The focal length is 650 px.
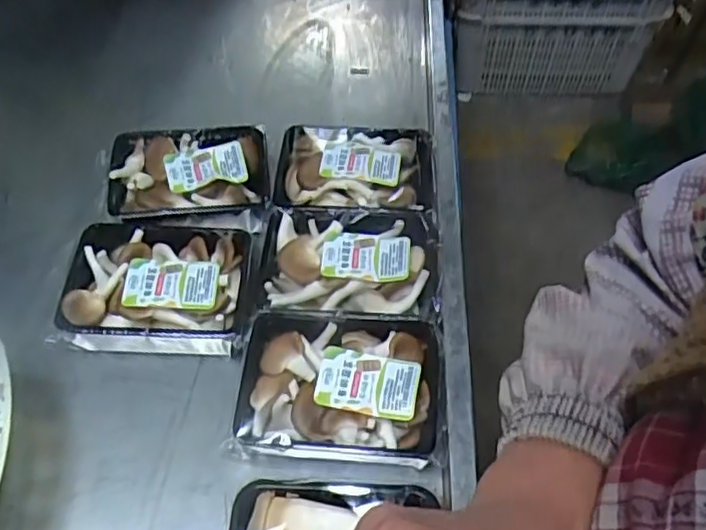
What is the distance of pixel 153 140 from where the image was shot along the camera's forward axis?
710 millimetres

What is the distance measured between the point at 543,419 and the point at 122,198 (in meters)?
0.503

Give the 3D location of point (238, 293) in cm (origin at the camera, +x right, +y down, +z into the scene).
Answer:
(-10.7, 2.7, 61.1)

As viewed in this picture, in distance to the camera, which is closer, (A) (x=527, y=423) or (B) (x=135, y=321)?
(A) (x=527, y=423)

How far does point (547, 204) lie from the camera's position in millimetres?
1681

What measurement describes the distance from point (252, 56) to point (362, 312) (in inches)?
19.81

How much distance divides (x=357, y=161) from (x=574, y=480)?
1.506ft

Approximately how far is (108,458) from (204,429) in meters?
0.082

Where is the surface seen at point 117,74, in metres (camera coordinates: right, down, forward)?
(-0.383, -0.310, 1.060)

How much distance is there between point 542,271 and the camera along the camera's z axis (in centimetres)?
151.7

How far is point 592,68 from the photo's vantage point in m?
1.963

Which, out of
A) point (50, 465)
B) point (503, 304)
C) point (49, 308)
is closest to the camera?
point (50, 465)

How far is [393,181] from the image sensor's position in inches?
26.72

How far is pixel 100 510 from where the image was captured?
521 mm

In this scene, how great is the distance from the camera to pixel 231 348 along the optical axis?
0.584 m

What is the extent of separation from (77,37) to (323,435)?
836mm

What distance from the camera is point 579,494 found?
0.281 metres

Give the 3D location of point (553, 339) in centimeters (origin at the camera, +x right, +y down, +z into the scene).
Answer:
(10.5, 3.9, 34.0)

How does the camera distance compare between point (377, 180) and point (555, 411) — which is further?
point (377, 180)

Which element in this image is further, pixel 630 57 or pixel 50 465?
pixel 630 57

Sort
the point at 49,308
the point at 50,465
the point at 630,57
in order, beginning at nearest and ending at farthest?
the point at 50,465 < the point at 49,308 < the point at 630,57

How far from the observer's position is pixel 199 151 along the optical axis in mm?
699

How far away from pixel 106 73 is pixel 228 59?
9.61 inches
